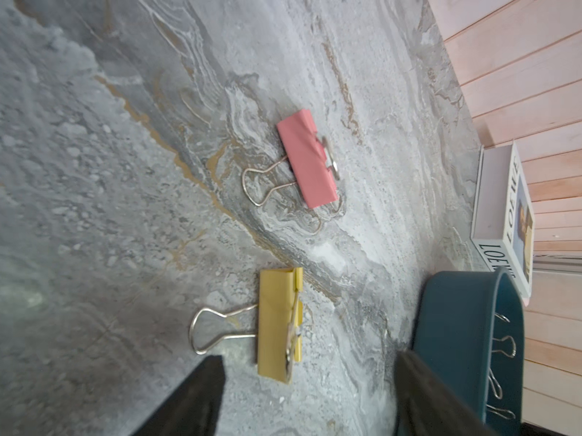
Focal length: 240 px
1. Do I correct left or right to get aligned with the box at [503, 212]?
Right
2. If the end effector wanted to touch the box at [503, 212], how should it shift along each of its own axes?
Right by 282 mm, down by 59 mm, forward by 261 mm
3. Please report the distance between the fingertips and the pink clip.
Around 104 mm
